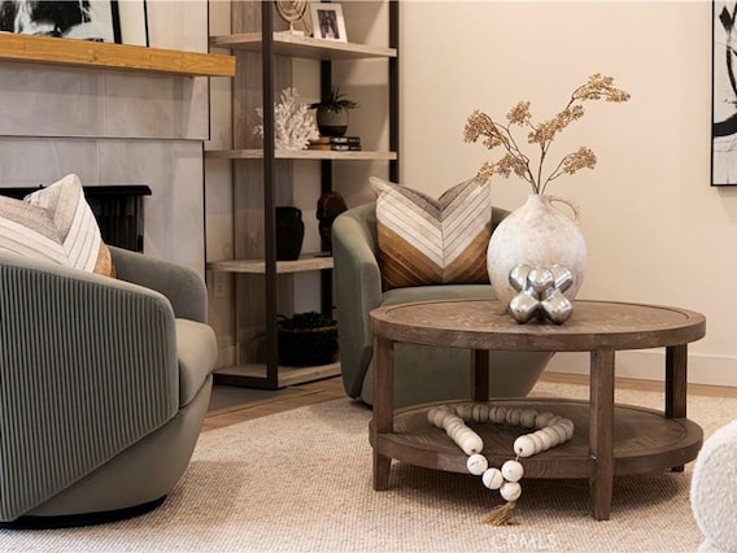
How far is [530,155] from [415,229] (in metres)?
1.07

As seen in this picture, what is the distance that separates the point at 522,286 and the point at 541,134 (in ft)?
1.78

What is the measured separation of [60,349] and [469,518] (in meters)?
1.09

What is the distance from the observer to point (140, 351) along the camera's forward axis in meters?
2.80

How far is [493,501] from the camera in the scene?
316 cm

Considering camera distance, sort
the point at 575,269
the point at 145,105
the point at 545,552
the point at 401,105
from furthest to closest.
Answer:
1. the point at 401,105
2. the point at 145,105
3. the point at 575,269
4. the point at 545,552

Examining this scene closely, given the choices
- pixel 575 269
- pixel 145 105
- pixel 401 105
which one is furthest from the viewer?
pixel 401 105

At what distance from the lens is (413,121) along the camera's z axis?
18.7 ft

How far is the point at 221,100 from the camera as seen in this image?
16.9 feet

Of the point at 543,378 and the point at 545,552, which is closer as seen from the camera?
the point at 545,552

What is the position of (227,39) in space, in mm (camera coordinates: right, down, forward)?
(-590, -993, 4997)

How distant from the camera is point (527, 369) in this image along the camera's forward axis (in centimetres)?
416

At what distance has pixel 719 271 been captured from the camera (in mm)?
4917

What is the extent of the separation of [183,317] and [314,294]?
2.29 metres

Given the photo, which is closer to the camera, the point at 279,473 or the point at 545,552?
the point at 545,552

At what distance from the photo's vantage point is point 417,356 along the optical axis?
4.07m

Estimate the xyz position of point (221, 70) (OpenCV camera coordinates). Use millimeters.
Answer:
(-582, -813, 4708)

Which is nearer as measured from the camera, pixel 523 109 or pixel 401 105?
pixel 523 109

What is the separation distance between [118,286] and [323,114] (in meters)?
2.79

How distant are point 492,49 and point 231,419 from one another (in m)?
2.20

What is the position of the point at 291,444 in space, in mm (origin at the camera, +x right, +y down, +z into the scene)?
(-247, 537, 3810)

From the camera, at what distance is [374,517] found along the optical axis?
2.99 m

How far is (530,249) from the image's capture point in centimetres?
332
